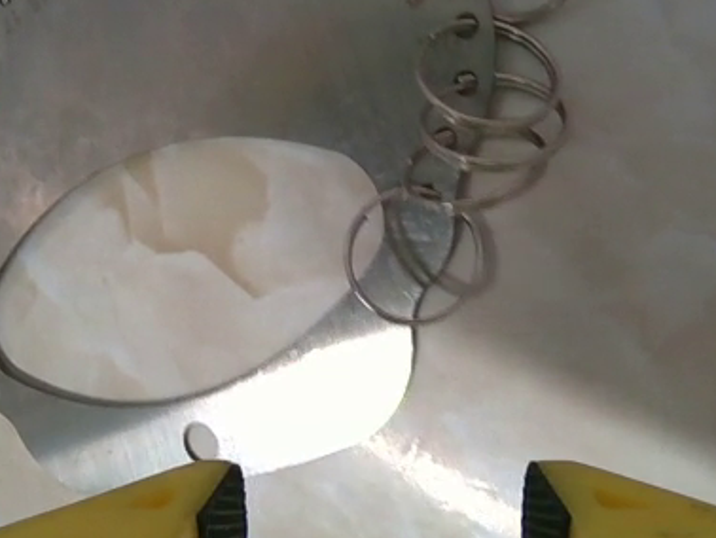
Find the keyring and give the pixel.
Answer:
(192, 76)

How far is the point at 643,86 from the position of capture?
0.360 ft

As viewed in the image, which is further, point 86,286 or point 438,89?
point 86,286

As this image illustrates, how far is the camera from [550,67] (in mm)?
116

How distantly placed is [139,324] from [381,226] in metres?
0.064

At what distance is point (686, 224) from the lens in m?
0.109

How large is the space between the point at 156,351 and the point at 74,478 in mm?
43

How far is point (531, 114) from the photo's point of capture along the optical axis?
0.118 metres

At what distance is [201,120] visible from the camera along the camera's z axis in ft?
0.493

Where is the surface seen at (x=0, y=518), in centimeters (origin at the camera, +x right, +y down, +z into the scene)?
(-9.1, 6.3, 19.6)

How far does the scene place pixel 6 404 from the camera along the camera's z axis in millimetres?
190

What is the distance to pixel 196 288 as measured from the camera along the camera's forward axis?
15.6 cm

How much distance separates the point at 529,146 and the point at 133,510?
0.258 feet

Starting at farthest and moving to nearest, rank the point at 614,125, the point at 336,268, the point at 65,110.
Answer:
1. the point at 65,110
2. the point at 336,268
3. the point at 614,125

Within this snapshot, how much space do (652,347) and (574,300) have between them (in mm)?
14

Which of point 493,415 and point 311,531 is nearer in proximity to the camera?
point 493,415

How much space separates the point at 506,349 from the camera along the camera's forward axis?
0.412 feet

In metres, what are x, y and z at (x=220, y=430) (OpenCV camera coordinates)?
(-0.028, 0.033, 0.158)
